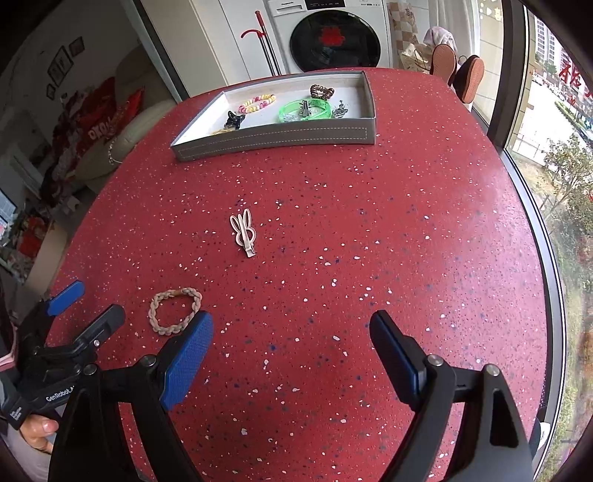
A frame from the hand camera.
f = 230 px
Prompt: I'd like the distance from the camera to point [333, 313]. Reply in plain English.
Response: Close to 6.1 inches.

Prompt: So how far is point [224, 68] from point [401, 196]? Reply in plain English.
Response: It comes to 47.8 inches.

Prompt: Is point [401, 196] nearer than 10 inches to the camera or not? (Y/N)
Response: Y.

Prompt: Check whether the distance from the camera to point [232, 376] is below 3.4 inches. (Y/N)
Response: N.

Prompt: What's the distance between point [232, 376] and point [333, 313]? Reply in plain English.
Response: 3.5 inches

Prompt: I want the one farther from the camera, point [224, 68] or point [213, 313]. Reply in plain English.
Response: Point [224, 68] sits farther back.

